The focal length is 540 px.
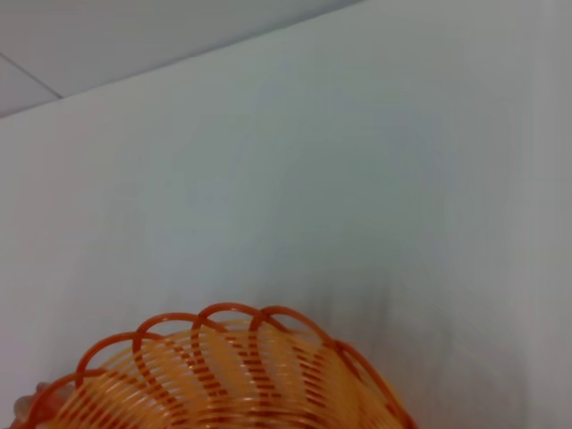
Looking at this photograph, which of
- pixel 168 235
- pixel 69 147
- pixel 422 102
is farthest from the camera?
pixel 69 147

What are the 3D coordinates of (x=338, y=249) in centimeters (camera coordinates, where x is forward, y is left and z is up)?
(28.6, -2.5, -1.8)

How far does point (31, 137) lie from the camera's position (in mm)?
528

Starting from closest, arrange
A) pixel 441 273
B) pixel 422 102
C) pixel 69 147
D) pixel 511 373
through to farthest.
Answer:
1. pixel 511 373
2. pixel 441 273
3. pixel 422 102
4. pixel 69 147

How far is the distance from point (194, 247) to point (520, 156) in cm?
19.7

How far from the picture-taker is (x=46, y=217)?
1.482ft

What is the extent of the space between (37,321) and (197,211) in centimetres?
15.0

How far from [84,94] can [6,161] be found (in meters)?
0.11

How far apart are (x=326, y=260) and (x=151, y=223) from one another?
14.7 cm

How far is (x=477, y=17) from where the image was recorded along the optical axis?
0.31 metres

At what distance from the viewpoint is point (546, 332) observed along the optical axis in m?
0.22

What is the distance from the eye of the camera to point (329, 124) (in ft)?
1.08

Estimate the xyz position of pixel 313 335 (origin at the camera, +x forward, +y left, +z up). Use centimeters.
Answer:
(26.3, -1.0, -5.8)

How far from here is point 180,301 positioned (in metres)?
0.33

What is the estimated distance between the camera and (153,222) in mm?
377

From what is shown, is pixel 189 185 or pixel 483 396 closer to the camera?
pixel 483 396

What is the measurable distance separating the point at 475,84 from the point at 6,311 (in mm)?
372

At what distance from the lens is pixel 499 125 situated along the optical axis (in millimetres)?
269

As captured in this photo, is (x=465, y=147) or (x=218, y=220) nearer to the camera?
(x=465, y=147)

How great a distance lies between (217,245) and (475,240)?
15.6 centimetres

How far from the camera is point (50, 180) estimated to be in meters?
0.47

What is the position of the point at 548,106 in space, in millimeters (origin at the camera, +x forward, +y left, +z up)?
(260, -122, 52)

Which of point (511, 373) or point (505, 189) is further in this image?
point (505, 189)
